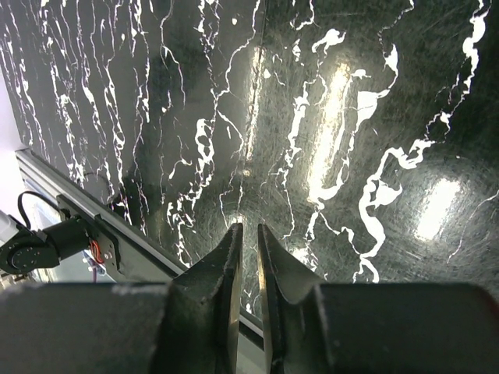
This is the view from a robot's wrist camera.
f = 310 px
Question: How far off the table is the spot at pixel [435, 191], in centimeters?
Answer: Its height is 0.0 cm.

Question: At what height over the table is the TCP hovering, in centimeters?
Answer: I'd estimate 10.4 cm.

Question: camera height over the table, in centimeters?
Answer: The camera is at 20.5 cm.

